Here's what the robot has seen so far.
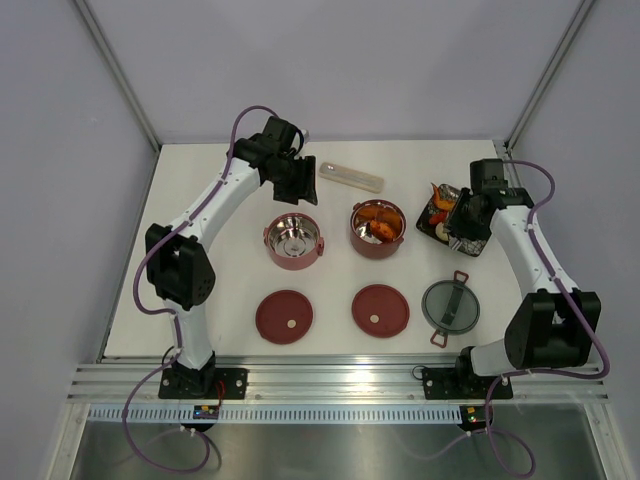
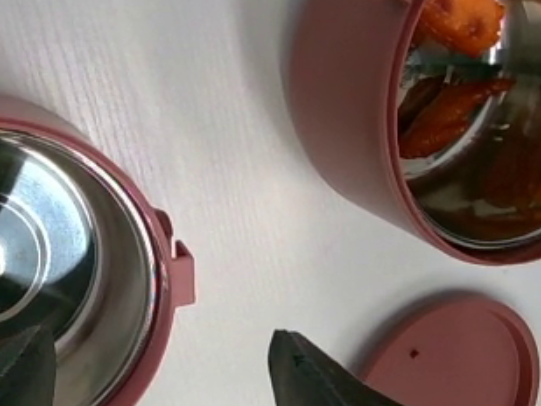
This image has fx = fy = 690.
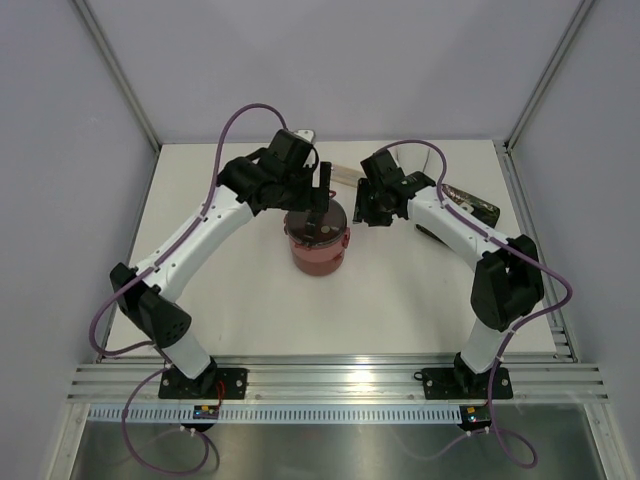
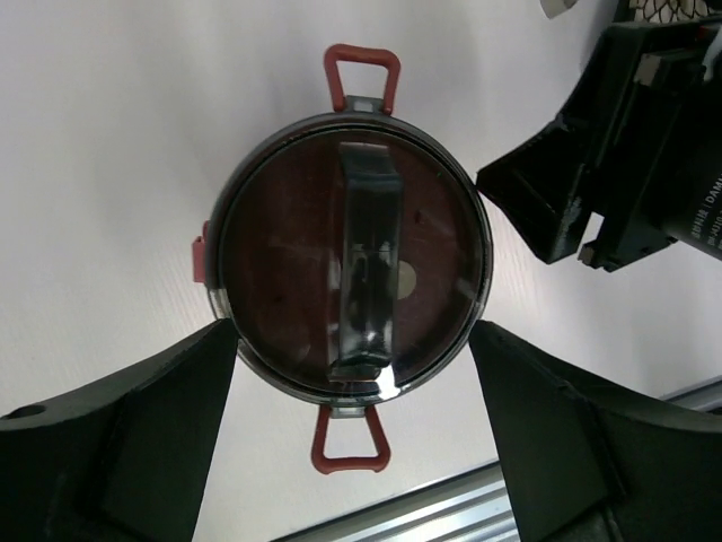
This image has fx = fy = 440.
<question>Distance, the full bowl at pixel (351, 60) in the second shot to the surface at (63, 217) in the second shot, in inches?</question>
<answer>5.4</answer>
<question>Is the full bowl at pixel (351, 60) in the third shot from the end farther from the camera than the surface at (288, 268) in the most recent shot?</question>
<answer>Yes</answer>
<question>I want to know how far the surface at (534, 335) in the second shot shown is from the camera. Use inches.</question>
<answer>18.1</answer>
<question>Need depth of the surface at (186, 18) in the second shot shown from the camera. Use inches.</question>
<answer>11.8</answer>
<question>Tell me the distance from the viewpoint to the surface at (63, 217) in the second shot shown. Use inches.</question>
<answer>11.6</answer>
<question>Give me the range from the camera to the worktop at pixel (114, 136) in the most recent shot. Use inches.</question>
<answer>13.6</answer>
